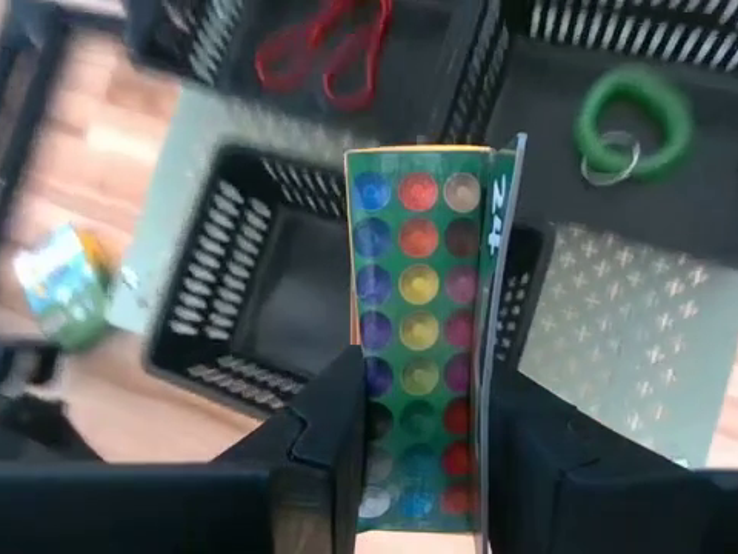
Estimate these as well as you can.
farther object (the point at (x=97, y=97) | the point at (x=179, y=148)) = the point at (x=97, y=97)
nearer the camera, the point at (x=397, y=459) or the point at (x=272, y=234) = the point at (x=397, y=459)
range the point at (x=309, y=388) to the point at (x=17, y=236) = 55.8cm
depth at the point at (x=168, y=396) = 45.1cm
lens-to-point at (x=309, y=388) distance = 8.1cm
